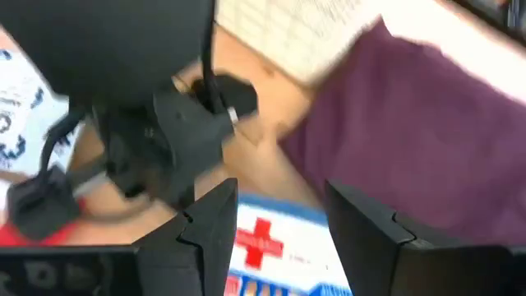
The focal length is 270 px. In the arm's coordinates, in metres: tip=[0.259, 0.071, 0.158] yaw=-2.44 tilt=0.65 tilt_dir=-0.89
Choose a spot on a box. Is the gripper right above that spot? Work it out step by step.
Box: at (263, 242)
Going straight down, the gripper lands at: (270, 214)
Gap right in the image ≈ -0.007 m
Gap up in the image ≈ -0.025 m
Image right, in the arm's axes = (cos(yaw), sin(yaw)) = (cos(-2.44), sin(-2.44)) = (-0.764, -0.645)
Image up, in the arm's axes = (-sin(yaw), cos(yaw)) = (0.645, -0.764)
Move = gap right × image right + gap up × image up = -0.007 × (-0.764, -0.645) + (-0.025) × (0.645, -0.764) = (-0.011, 0.024) m
New position = tip + move = (0.259, 0.071) + (-0.011, 0.024) = (0.248, 0.095) m
Distance to move = √((-0.011)² + 0.024²) = 0.026 m
Lined up (within 0.02 m)? 0.026 ≥ 0.02, so no
